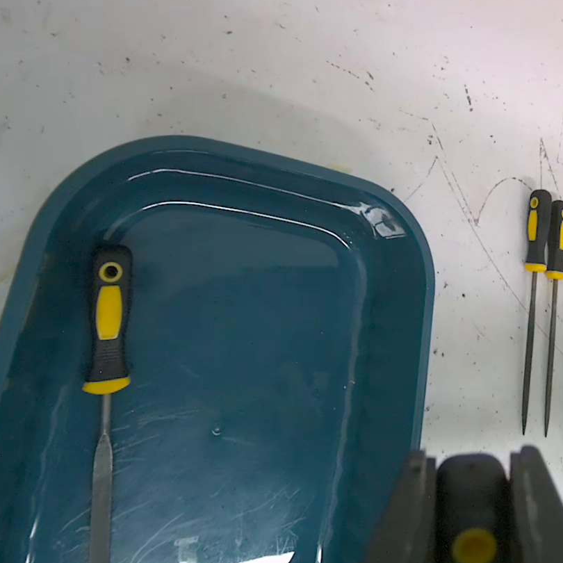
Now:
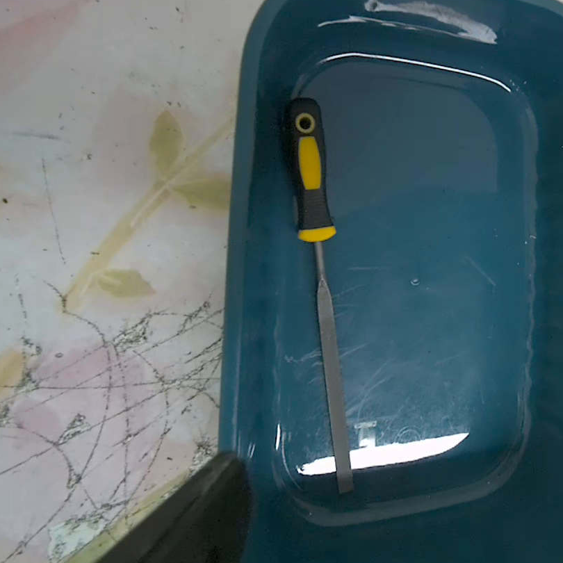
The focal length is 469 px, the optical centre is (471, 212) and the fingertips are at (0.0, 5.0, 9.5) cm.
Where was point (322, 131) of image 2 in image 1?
[130, 279]
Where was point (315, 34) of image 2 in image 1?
[146, 182]
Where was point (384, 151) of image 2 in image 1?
[206, 296]
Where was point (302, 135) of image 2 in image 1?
[104, 284]
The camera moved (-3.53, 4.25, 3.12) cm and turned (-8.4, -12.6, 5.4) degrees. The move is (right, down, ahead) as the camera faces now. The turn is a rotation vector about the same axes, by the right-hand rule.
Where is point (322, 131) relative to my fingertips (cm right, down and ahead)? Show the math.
Same point in image 1: (130, 279)
Lens distortion: small, but non-square pixels can throw off triangulation
Depth by eye ≈ 21.8 cm
Right of the camera ≈ -6.9 cm
Down from the camera ≈ -3.5 cm
From the fingertips = (right, down, depth) - fingertips = (-6.9, -3.5, 21.8) - (0.0, 5.0, 9.5) = (-6.9, -8.5, 12.3) cm
If I closed now, would that point be between the fingertips? no
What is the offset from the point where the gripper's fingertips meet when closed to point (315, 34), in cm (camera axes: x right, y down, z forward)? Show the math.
Same point in image 1: (146, 182)
Lens distortion: small, but non-square pixels can throw off triangulation
Depth by eye ≈ 21.4 cm
Right of the camera ≈ -7.1 cm
Down from the camera ≈ -7.6 cm
From the fingertips = (right, down, depth) - fingertips = (-7.1, -7.6, 21.4) - (0.0, 5.0, 9.5) = (-7.1, -12.6, 11.9) cm
If I closed now, would that point be between the fingertips? no
